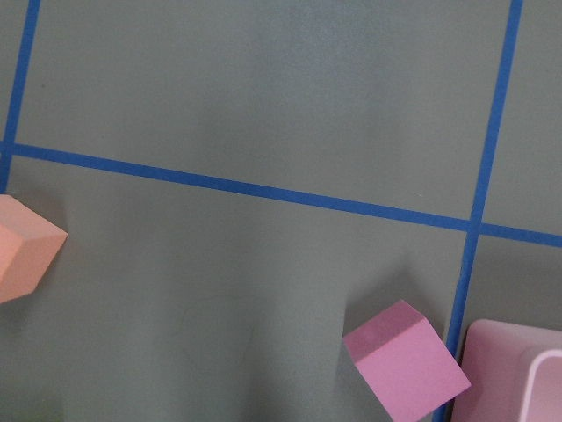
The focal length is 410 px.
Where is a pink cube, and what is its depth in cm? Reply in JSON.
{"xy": [399, 353], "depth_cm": 28.4}
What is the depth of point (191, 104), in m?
0.342
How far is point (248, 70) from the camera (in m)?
0.341
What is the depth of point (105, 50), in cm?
34.2
